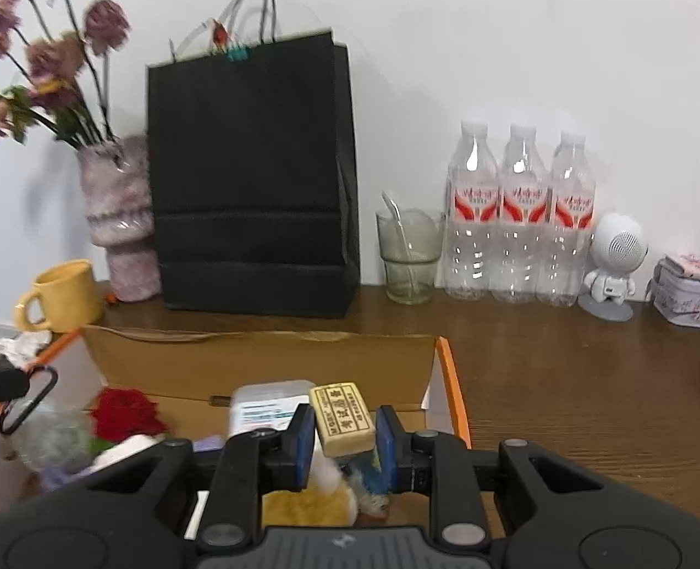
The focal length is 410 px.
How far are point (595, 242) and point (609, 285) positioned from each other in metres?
0.060

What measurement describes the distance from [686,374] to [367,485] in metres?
0.382

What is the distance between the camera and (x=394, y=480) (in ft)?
0.297

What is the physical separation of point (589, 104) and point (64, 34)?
65.6 centimetres

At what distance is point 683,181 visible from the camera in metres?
0.426

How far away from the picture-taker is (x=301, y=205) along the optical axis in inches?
17.42

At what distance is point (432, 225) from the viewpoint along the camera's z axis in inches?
19.37

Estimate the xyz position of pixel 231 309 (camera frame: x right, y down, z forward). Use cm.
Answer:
(-15.0, 3.0, 50.6)

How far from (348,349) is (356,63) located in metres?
0.379

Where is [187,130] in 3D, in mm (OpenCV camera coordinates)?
(-193, -187, 439)

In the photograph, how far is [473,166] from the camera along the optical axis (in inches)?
18.12

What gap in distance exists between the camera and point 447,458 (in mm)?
82

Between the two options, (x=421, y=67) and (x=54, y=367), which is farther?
(x=421, y=67)

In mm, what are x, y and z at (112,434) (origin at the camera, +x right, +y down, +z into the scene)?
(-168, 103, 239)

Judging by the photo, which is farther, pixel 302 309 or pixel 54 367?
pixel 302 309

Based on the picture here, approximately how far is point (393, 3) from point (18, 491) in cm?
64.5

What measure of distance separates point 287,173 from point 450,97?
229 millimetres

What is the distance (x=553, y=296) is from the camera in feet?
1.623

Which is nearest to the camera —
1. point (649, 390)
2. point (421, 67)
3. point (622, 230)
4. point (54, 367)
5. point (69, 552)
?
point (69, 552)

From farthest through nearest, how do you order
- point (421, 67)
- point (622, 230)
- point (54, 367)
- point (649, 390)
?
point (421, 67)
point (622, 230)
point (649, 390)
point (54, 367)

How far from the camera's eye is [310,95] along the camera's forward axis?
39.5 centimetres

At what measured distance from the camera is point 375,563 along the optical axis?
0.047m

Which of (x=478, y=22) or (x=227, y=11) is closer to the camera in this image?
(x=478, y=22)
